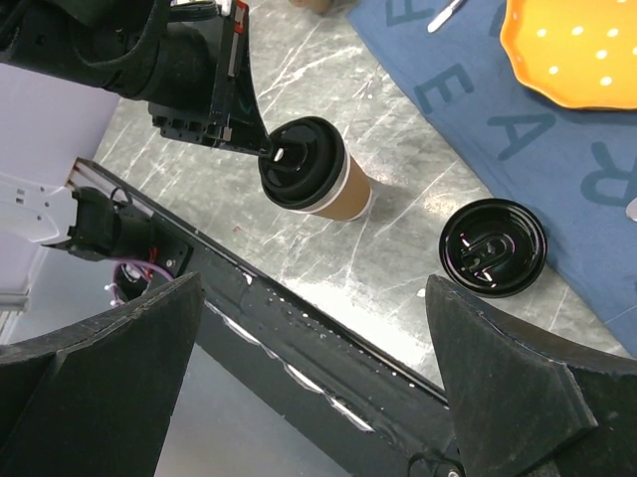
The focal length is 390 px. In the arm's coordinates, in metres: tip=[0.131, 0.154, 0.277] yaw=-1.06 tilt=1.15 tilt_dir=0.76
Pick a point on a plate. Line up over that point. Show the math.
Plate: pixel (571, 49)
Where the gripper would land: (458, 307)
Gap right in the image: about 0.121 m
Gap up in the image: about 0.239 m
Image right, in the arm's axes = (cos(yaw), sin(yaw)) = (cos(-1.06), sin(-1.06)) = (0.489, -0.872)
Image up, in the arm's axes = (-sin(yaw), cos(yaw)) = (0.872, 0.489)
Move = gap right * image right + gap up * image up = 0.121 * (0.489, -0.872) + 0.239 * (0.872, 0.489) = (0.268, 0.011) m
Target = tip + move = (0.131, 0.154) + (0.268, 0.011) = (0.399, 0.165) m
Distance to move = sqrt(0.268^2 + 0.011^2) = 0.268 m
Lined up before moving (within 0.02 m)? 0.268 >= 0.02, so no
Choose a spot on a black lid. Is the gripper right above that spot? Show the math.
Black lid: pixel (494, 238)
Where the gripper would land: (458, 307)
Gap right in the image: about 0.039 m
Gap up in the image: about 0.059 m
Image right, in the arm's axes = (cos(yaw), sin(yaw)) = (cos(-1.06), sin(-1.06)) = (0.489, -0.872)
Image up, in the arm's axes = (-sin(yaw), cos(yaw)) = (0.872, 0.489)
Move = gap right * image right + gap up * image up = 0.039 * (0.489, -0.872) + 0.059 * (0.872, 0.489) = (0.071, -0.005) m
Target = tip + move = (0.131, 0.154) + (0.071, -0.005) = (0.202, 0.149) m
Distance to move = sqrt(0.071^2 + (-0.005)^2) = 0.071 m
Lined up (within 0.02 m)? 0.071 >= 0.02, so no
